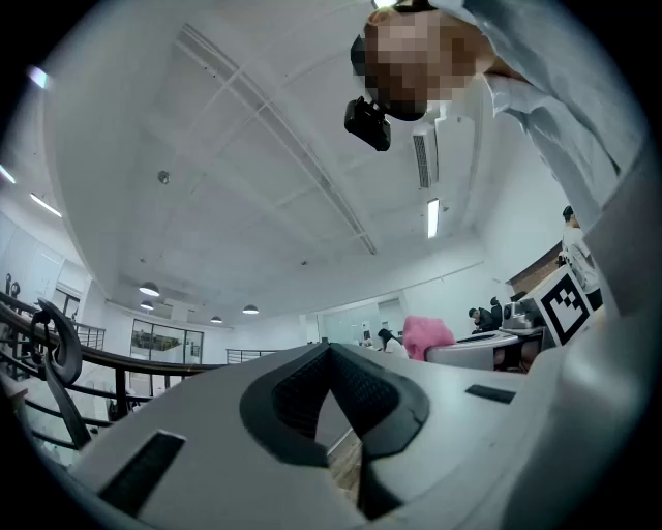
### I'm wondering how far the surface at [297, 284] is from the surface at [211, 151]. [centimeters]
Approximately 426.3 centimeters

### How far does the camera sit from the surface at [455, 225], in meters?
Approximately 3.416 meters

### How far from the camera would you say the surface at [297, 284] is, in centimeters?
Approximately 515.6 centimeters

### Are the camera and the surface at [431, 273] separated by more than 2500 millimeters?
Yep

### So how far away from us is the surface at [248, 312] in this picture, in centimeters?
Approximately 436.6 centimeters

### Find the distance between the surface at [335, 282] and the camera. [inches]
Approximately 183.7 inches

